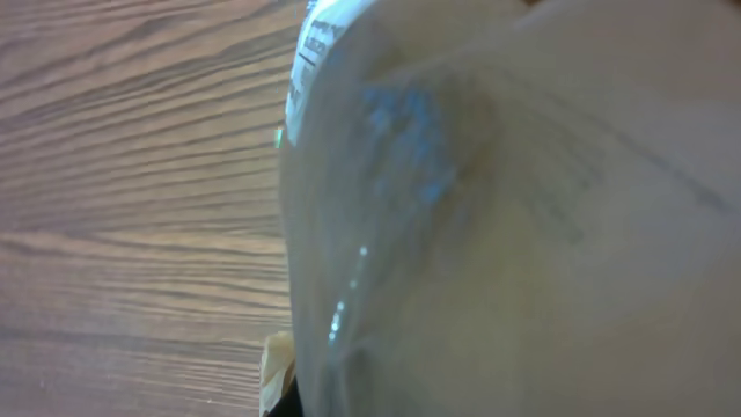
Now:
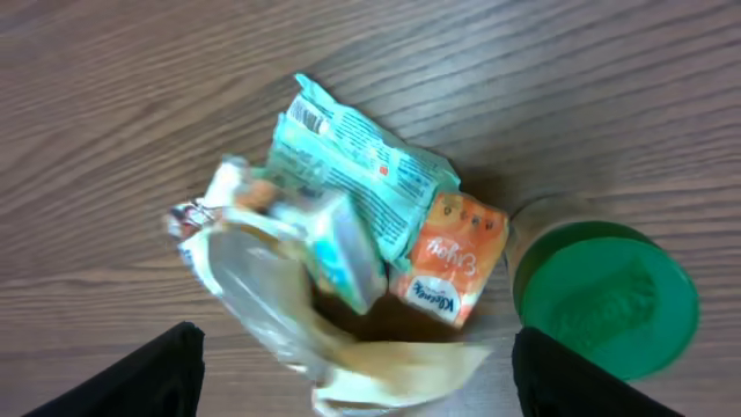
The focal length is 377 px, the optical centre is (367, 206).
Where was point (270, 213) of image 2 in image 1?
moved
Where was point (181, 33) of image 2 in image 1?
out of view
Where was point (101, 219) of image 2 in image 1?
[60, 168]
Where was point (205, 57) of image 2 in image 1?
out of view
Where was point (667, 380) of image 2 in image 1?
out of view
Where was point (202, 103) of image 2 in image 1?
[222, 30]
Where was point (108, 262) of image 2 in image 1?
[62, 225]
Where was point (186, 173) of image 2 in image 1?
[186, 123]
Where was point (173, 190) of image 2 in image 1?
[164, 144]
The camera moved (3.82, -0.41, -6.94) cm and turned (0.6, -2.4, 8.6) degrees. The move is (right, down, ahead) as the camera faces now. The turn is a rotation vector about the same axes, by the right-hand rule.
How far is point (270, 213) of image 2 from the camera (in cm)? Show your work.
Same point in image 1: it moved, so can't triangulate
Depth: about 22.1 cm
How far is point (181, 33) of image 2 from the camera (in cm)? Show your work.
Same point in image 1: out of view, so can't triangulate
Depth: about 25.8 cm
